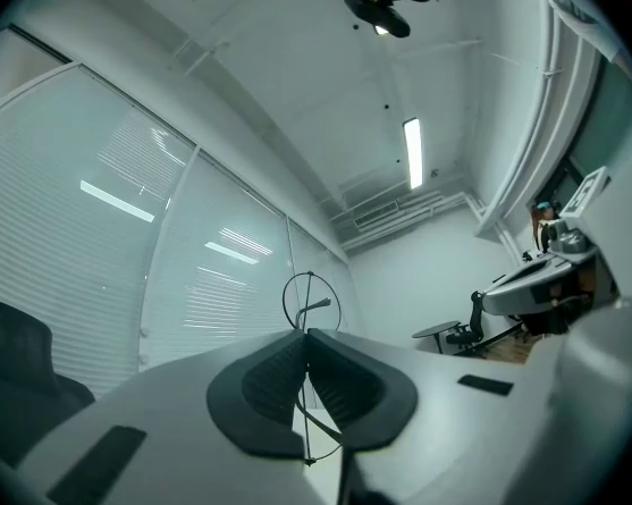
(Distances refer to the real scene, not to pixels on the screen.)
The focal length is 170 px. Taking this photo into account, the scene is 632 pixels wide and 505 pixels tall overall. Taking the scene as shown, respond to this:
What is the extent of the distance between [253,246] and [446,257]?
3.286m

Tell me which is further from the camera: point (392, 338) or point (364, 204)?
point (364, 204)

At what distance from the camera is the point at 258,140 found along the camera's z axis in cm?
189.3

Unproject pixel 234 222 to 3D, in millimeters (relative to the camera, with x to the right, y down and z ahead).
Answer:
(-557, -203, 1083)

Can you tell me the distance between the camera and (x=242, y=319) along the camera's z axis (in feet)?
2.807

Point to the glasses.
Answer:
[310,300]

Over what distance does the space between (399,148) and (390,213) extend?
120.4 centimetres

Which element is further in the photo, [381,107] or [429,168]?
[429,168]

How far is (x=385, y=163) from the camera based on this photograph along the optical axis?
262.0 centimetres

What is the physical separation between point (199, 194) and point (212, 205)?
11.1 centimetres

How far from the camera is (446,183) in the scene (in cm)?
295.8

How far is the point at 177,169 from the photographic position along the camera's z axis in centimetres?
75.7

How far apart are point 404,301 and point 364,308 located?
0.734 meters

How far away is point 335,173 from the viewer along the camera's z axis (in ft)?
8.565

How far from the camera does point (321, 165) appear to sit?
2429 millimetres

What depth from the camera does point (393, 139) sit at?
221.2 cm

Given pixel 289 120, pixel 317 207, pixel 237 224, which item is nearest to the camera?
pixel 237 224

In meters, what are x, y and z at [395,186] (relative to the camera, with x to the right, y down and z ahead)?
(1.394, -1.143, 2.743)
